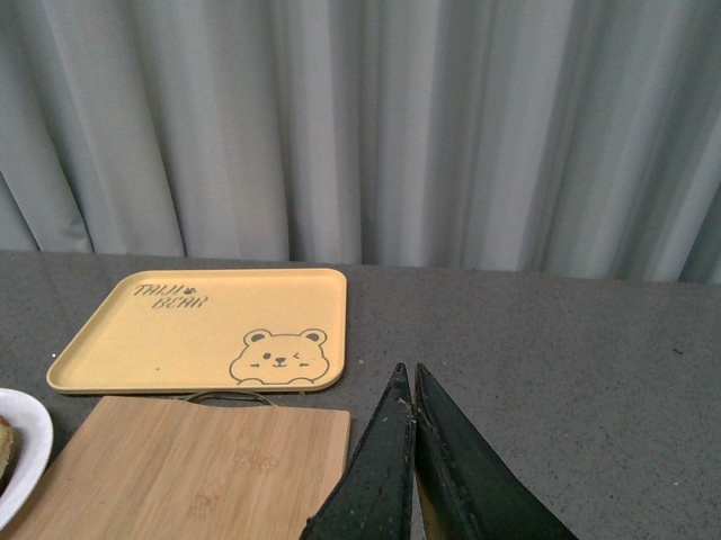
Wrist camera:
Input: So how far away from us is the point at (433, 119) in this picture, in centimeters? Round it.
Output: 58
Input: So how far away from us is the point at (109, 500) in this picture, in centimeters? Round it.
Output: 34
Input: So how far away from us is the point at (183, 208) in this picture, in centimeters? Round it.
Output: 68
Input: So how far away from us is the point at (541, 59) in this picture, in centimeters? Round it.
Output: 52
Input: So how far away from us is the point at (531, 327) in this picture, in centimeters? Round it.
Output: 55
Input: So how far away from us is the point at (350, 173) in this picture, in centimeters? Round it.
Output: 63
